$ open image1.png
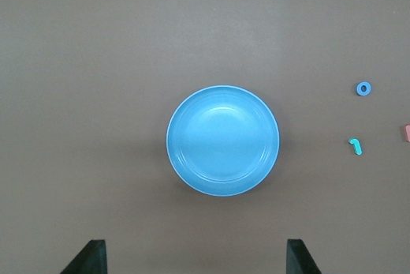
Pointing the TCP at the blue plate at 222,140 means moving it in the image up.
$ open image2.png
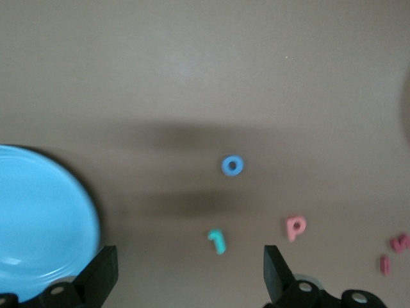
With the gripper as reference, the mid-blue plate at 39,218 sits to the left.
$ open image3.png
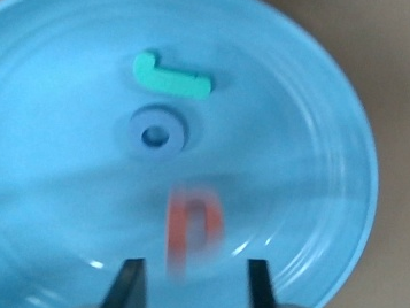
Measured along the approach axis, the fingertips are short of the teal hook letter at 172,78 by 24 millimetres.
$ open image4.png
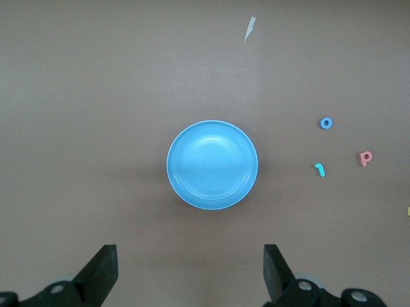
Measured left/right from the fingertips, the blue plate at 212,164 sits 22 millimetres right.
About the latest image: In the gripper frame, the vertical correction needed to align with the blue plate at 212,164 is 9 millimetres up.
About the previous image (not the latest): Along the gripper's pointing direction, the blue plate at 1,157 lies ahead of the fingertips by 35 millimetres.
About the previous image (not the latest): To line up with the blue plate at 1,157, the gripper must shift left.
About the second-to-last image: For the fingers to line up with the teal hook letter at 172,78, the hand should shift 11 millimetres left.
